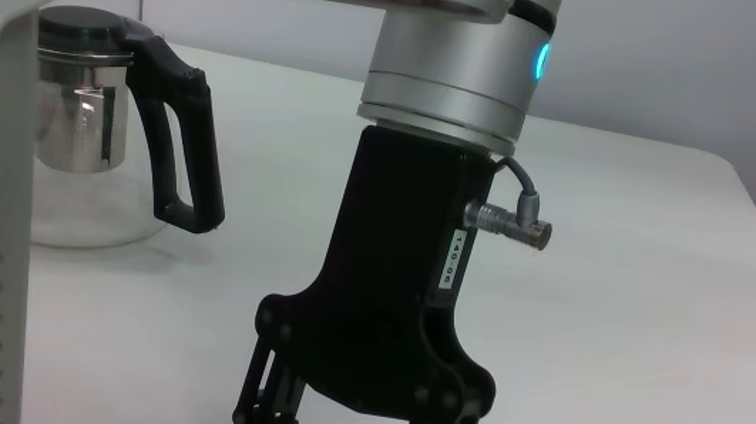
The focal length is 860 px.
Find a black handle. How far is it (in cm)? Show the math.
Location: (160, 78)
Opposite edges: (157, 36), (199, 232)
Size in the image = √((199 − 157)² + (232 − 36)²) = 200 px
Real size ≈ 11.1 cm
Depth = focal length × real size / size in the image = 860 × 11.1 / 200 = 47.7 cm
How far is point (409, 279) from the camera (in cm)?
26.8
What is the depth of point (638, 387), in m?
0.45
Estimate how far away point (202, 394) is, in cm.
39.7
